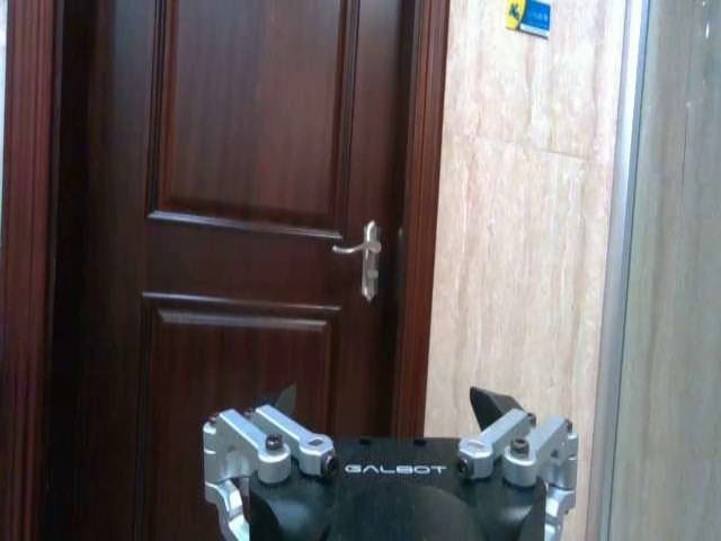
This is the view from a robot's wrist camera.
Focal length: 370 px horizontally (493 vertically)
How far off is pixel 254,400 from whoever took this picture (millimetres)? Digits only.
864
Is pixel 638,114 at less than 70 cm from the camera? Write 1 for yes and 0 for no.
0
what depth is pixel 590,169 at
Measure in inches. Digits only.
37
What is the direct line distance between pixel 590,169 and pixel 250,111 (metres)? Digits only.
0.86
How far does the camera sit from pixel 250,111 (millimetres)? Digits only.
844
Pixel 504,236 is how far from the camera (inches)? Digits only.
35
